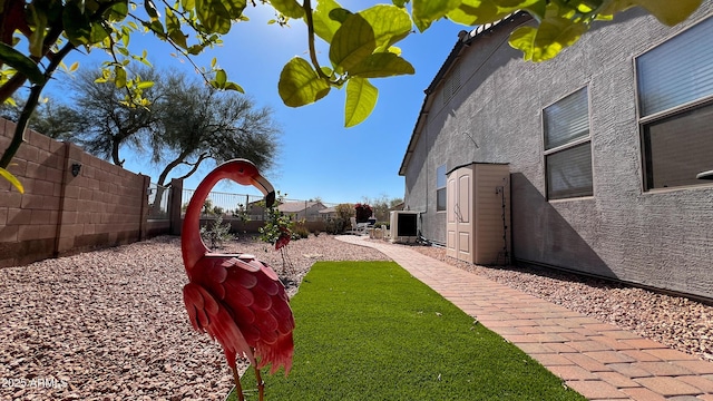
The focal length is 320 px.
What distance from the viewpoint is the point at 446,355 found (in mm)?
2559

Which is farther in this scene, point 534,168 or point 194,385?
point 534,168

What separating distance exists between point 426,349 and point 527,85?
235 inches

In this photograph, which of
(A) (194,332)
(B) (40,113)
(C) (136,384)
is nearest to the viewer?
(C) (136,384)

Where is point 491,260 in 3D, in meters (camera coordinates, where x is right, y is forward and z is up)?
(2.91, 6.78, -1.28)

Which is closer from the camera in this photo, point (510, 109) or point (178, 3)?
point (178, 3)

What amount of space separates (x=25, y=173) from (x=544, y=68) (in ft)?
29.5

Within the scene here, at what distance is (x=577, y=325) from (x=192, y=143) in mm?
15605

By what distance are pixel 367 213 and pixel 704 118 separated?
21.6 metres

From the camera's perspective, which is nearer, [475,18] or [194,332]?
[475,18]

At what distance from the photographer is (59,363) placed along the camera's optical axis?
2367 mm

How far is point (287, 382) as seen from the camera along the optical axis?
7.11ft

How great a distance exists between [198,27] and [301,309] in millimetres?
3320

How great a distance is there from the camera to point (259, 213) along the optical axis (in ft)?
53.6

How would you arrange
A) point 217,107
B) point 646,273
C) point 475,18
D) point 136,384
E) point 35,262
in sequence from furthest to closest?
point 217,107 > point 35,262 > point 646,273 > point 136,384 > point 475,18

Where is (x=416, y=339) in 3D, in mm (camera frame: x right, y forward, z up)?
(547, 2898, -1274)

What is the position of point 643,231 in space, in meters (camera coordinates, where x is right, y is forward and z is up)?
(3.61, 3.97, -0.39)

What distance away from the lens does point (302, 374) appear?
7.39 feet

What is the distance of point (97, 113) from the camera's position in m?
13.3

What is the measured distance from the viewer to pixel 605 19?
15.3 inches

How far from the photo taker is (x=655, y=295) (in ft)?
12.5

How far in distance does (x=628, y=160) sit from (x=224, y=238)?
1016cm

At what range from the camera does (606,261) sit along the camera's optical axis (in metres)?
4.53
